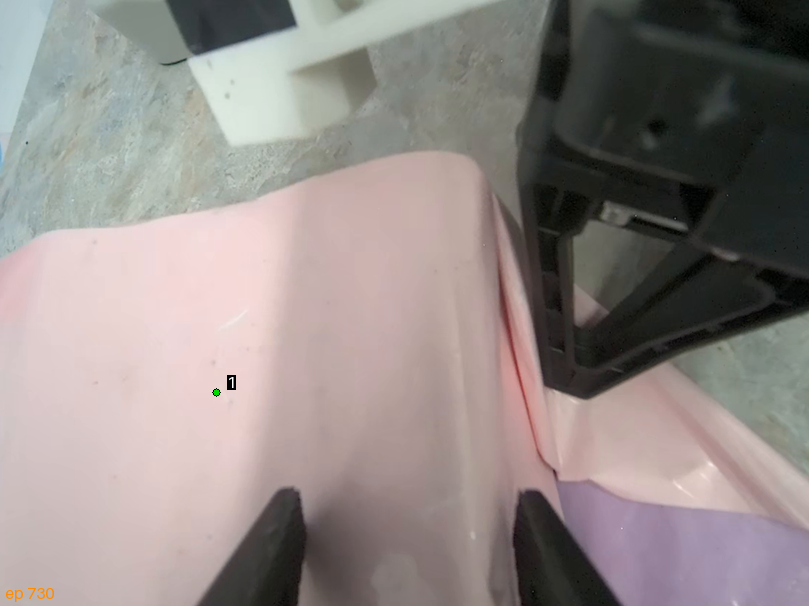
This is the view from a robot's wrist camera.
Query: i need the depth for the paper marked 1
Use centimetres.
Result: approx. 12 cm
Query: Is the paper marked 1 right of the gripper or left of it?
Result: left
